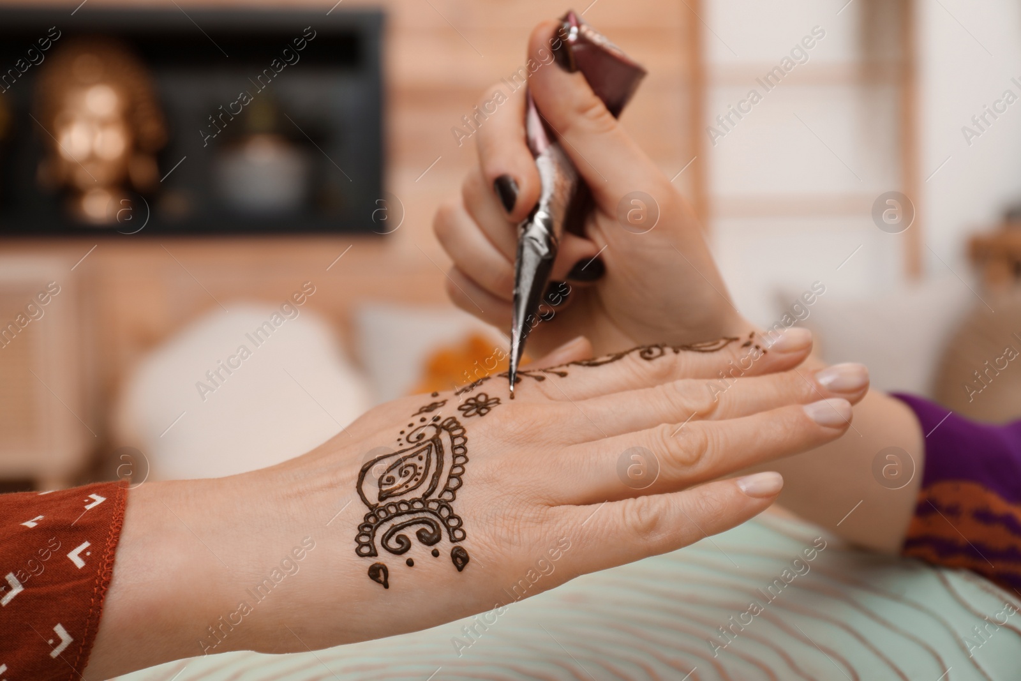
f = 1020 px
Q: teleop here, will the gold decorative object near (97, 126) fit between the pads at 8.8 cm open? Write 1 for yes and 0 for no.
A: 0
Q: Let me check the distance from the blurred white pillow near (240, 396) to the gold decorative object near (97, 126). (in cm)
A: 57.9 cm
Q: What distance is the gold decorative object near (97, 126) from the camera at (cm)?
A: 167.9 cm
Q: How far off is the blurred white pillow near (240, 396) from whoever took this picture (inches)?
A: 56.6 in
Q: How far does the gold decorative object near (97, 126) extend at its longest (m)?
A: 0.312 m
